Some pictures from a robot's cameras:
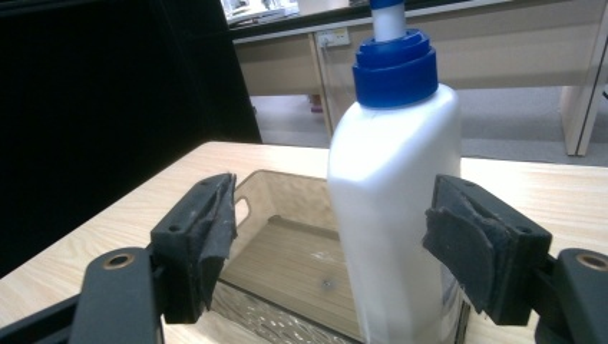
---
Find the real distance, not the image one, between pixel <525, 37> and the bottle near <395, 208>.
149 centimetres.

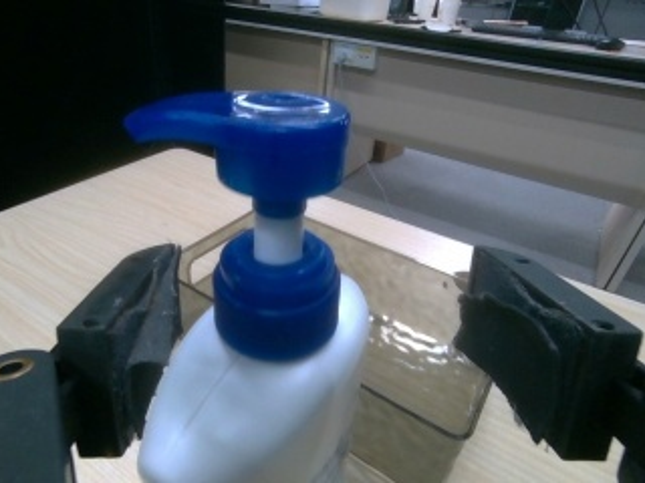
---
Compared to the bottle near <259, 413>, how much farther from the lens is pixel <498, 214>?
193 centimetres.

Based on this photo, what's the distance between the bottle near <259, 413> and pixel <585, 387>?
7 centimetres.

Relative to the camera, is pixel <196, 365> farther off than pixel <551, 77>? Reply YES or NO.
NO.

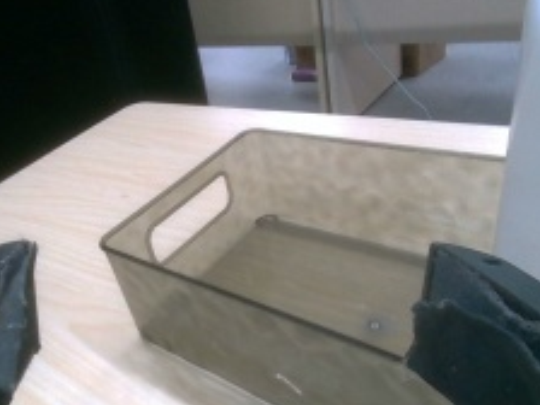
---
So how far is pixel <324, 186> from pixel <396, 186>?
5 centimetres.

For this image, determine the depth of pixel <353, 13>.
170 centimetres.

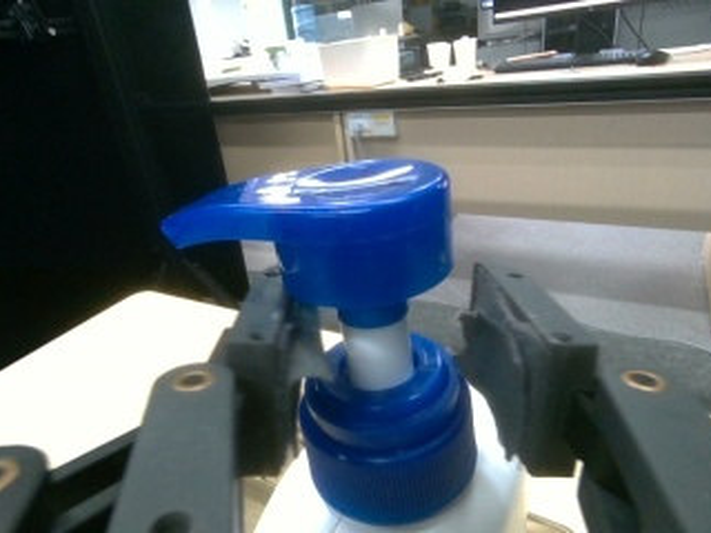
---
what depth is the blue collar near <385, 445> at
9 centimetres.

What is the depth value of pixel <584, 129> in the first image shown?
129 centimetres.

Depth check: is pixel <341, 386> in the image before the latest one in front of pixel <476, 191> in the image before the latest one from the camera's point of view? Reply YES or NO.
YES.

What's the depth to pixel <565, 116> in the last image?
134 centimetres.

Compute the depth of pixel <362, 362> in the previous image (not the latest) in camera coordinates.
21 centimetres.

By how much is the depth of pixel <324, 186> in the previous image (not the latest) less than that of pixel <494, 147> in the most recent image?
108 centimetres.

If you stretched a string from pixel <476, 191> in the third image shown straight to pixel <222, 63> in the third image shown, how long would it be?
269 centimetres.

